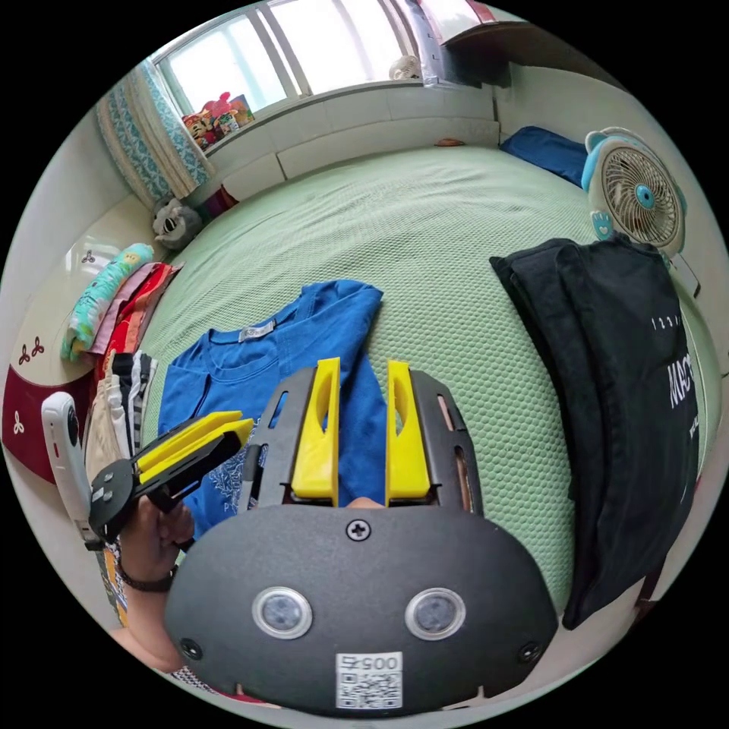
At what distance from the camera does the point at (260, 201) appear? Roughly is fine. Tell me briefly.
80 cm or so.
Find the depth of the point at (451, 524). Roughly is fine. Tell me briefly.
Looks like 4 cm.
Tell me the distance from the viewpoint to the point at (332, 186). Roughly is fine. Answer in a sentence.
I'd estimate 62 cm.
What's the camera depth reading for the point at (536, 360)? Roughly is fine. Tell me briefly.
17 cm from the camera.
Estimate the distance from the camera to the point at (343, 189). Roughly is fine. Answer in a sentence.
I'd say 56 cm.
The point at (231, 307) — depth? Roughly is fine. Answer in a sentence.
It's about 35 cm away.
